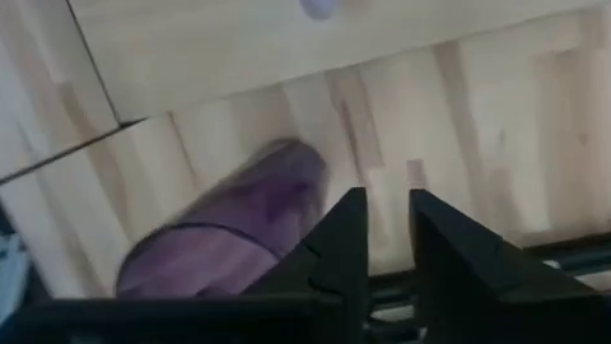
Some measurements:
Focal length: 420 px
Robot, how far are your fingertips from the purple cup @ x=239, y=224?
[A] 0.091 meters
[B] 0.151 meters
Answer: A
